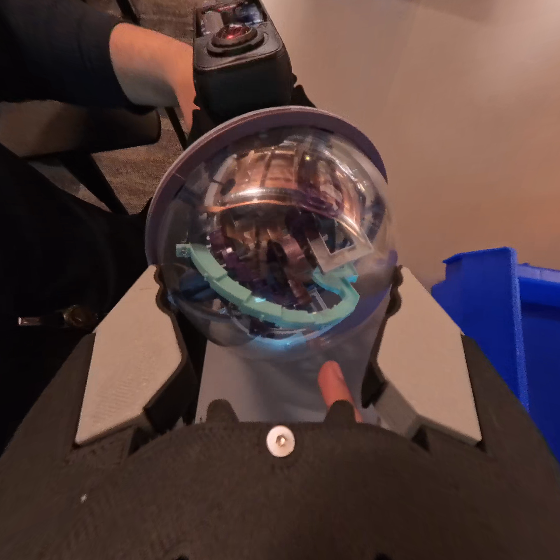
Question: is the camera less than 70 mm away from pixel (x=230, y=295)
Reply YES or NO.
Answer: NO

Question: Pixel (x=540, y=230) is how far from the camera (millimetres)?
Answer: approx. 271 mm

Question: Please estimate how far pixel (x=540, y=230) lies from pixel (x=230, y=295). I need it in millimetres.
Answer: approx. 367 mm

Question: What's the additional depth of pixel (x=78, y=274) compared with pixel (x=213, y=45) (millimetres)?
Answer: approx. 154 mm

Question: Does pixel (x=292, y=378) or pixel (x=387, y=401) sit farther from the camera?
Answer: pixel (x=292, y=378)

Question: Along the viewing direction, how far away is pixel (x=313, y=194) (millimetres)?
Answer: approx. 115 mm

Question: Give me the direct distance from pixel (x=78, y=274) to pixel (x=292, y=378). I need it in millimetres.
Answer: approx. 256 mm

